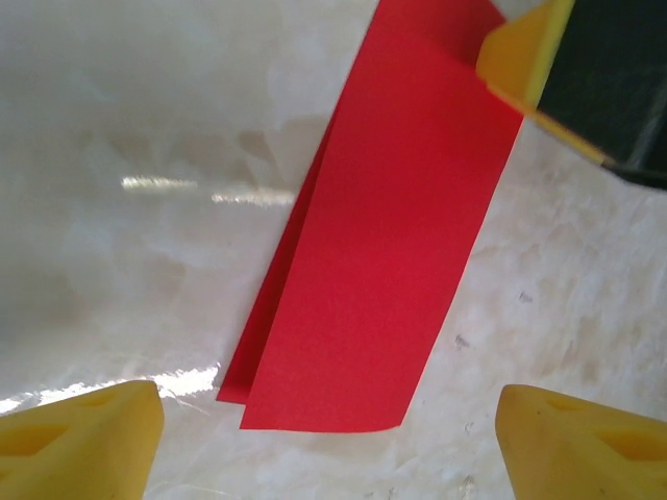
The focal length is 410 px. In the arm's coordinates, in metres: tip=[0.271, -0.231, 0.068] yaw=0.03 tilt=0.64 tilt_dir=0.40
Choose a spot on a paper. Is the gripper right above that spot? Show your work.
Paper: pixel (386, 230)
Spot straight below the gripper: (235, 323)
Offset right in the image ≈ 0.065 m
Offset up in the image ≈ 0.025 m
Image right, in the arm's axes = (cos(yaw), sin(yaw)) = (cos(0.03), sin(0.03)) = (1.000, 0.030)
Image up, in the arm's axes = (-sin(yaw), cos(yaw)) = (-0.030, 1.000)
Move = offset right × image right + offset up × image up = 0.065 × (1.000, 0.030) + 0.025 × (-0.030, 1.000) = (0.064, 0.027) m
Goal = tip + move = (0.271, -0.231) + (0.064, 0.027) = (0.335, -0.204) m
Length of the move = √(0.064² + 0.027²) = 0.069 m
Lined up (within 0.02 m)? 0.069 ≥ 0.02, so no
